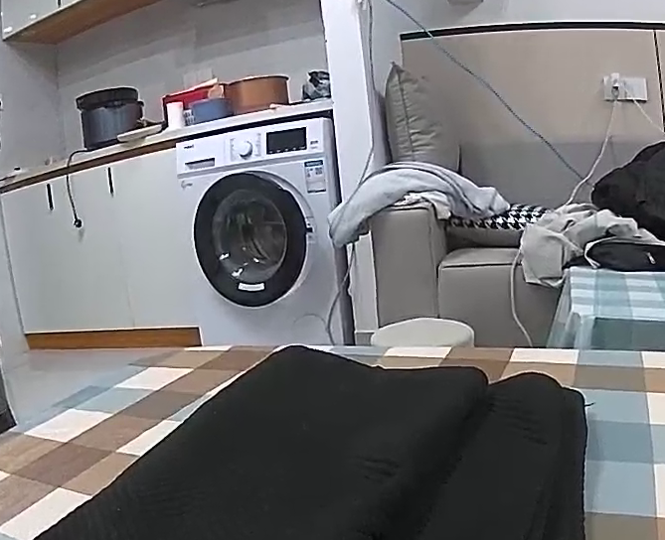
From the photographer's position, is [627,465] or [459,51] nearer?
[627,465]

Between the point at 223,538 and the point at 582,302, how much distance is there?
1152 mm

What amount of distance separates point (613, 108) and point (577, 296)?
1.53 m

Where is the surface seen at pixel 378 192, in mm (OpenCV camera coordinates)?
(147, -257, 1995)

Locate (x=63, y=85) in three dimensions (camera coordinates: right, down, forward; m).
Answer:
(-1.570, -1.157, 3.292)

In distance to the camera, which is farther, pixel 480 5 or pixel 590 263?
pixel 480 5

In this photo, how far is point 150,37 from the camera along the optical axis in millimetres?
3053

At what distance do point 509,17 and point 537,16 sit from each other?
12.4 centimetres

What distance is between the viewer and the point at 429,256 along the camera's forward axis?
1.97 m

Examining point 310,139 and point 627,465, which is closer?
point 627,465

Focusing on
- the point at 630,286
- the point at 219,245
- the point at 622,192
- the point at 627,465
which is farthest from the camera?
the point at 219,245

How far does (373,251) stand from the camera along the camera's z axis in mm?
2119

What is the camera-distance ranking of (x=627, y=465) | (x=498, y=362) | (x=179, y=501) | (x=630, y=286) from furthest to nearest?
1. (x=630, y=286)
2. (x=498, y=362)
3. (x=627, y=465)
4. (x=179, y=501)

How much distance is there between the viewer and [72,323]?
2.98 m

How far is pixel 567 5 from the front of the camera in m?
2.40

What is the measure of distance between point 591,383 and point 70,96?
11.390ft

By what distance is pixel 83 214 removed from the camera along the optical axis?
2.82 m

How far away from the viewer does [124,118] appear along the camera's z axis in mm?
2766

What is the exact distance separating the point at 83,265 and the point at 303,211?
4.211 ft

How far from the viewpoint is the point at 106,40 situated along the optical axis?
3.14m

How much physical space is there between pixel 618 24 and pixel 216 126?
176.3 centimetres

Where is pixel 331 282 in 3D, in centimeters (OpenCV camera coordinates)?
(-0.3, 4.7, 234.1)

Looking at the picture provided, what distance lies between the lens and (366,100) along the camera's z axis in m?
2.10
